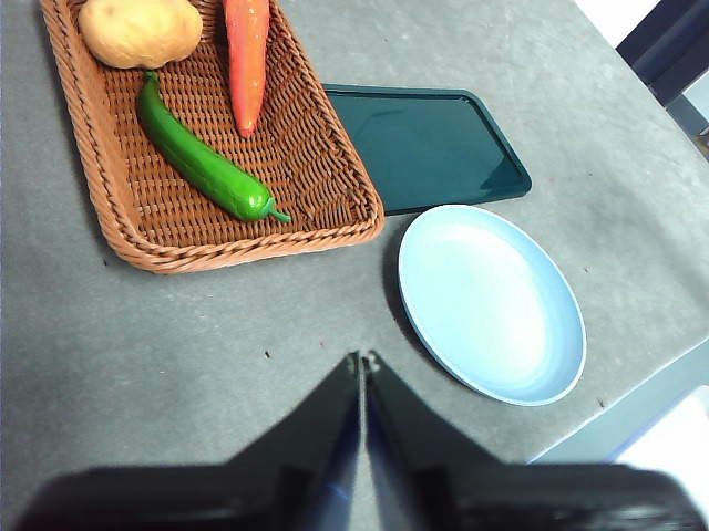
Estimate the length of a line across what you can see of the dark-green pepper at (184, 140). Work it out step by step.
Actual size ≈ 14.0 cm
Edges: (139, 94), (261, 220)
Size in pixels = √((261 − 139)² + (220 − 94)²) = 175 px
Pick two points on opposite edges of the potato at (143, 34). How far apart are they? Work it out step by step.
Actual size ≈ 9.0 cm
Edges: (82, 34), (201, 34)
Size in pixels = 201 − 82 = 119 px
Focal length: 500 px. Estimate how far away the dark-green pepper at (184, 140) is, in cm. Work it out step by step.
Distance from the camera = focal length × actual size ÷ size in pixels = 500 × 14.0 ÷ 175 = 40.0 cm
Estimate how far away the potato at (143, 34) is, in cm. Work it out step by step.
Distance from the camera = focal length × actual size ÷ size in pixels = 500 × 9.0 ÷ 119 = 37.8 cm
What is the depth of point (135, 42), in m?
0.386
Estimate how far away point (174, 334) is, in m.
0.334
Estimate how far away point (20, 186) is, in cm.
34.0
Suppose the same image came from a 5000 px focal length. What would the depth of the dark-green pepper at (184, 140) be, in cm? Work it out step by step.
Distance from the camera = focal length × actual size ÷ size in pixels = 5000 × 14.0 ÷ 175 = 400.0 cm
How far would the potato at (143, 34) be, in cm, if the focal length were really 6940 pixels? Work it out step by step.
Distance from the camera = focal length × actual size ÷ size in pixels = 6940 × 9.0 ÷ 119 = 524.9 cm
